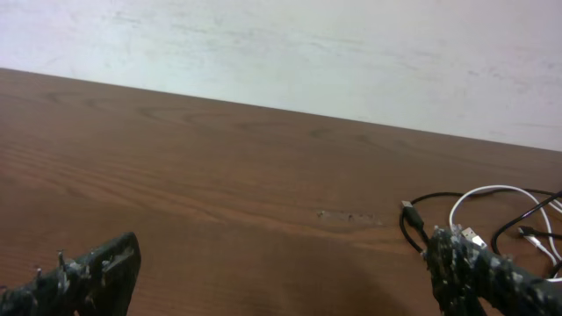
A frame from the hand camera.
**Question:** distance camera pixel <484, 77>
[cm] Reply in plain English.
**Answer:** Somewhere near 53.3 cm.

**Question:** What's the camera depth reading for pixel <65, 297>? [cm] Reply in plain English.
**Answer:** Estimated at 6.3 cm.

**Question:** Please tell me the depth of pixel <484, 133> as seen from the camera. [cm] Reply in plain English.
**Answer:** 58.7 cm.

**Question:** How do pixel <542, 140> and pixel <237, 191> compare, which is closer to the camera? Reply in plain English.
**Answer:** It looks like pixel <237, 191> is nearer.

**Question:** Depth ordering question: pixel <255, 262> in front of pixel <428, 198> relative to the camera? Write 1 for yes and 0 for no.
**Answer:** 1

